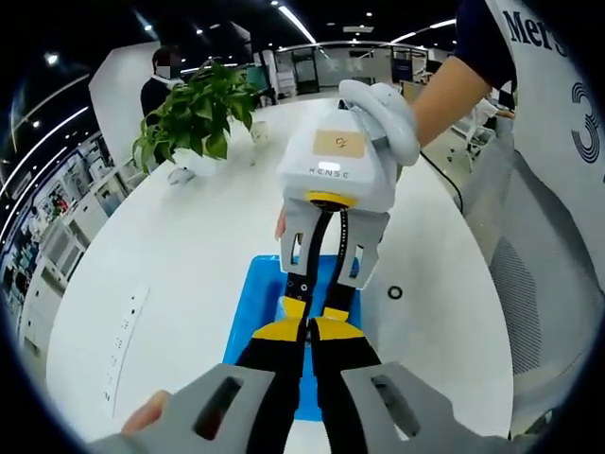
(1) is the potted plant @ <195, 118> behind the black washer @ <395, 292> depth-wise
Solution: yes
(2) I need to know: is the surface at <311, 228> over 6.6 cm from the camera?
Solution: yes
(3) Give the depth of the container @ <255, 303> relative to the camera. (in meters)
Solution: It's about 0.215 m away.
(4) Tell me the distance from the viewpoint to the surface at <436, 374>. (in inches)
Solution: Approximately 5.5 in.
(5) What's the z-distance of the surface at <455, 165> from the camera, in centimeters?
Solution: It's 190.7 cm away.
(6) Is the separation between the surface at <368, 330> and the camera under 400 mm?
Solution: yes
